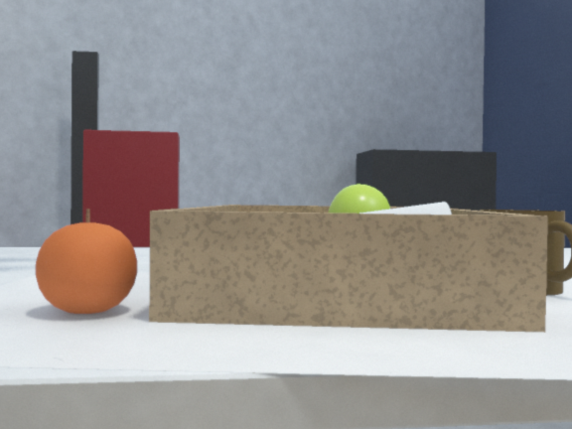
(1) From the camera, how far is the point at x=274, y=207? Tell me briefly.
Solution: Close to 0.77 m.
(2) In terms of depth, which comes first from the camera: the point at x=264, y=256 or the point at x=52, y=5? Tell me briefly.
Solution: The point at x=264, y=256, I think.
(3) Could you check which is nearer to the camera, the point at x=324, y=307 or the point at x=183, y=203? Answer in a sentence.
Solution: The point at x=324, y=307 is closer.
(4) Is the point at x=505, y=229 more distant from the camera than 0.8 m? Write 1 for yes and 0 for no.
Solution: 0
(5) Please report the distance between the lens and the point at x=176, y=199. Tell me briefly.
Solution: Close to 1.71 m.
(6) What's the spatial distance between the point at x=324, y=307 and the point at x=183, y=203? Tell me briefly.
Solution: Around 2.58 m, point to point.
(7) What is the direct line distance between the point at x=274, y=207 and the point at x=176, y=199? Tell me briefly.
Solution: 0.99 m
